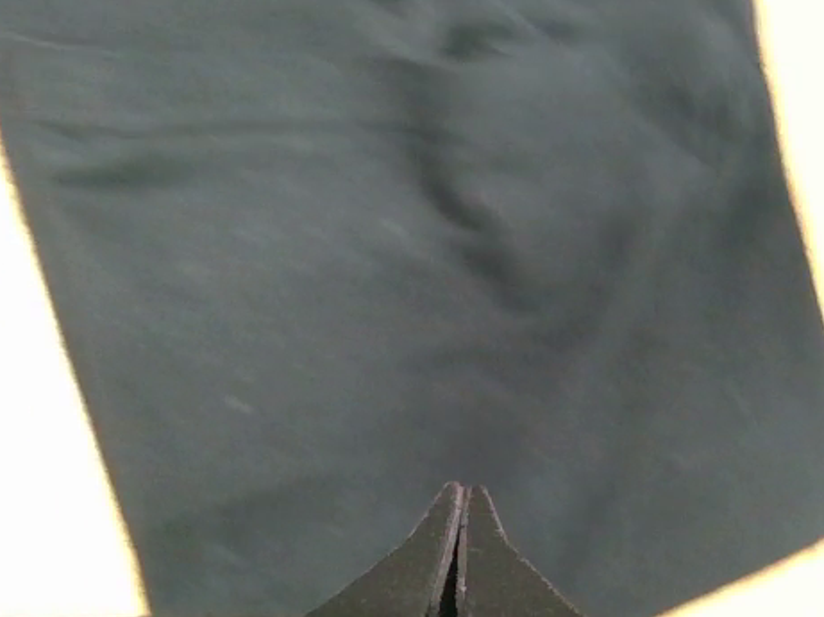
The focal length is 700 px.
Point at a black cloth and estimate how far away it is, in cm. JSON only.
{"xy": [383, 240], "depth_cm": 21.5}
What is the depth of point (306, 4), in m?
0.20
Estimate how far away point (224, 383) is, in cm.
20.3
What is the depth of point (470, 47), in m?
0.22
